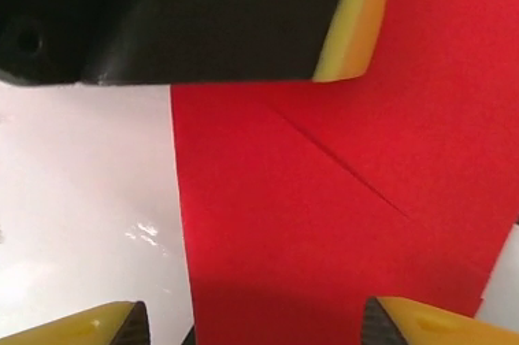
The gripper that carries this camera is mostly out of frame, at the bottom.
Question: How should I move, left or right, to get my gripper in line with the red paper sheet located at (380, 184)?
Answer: right

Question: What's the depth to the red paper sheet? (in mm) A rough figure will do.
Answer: 140 millimeters

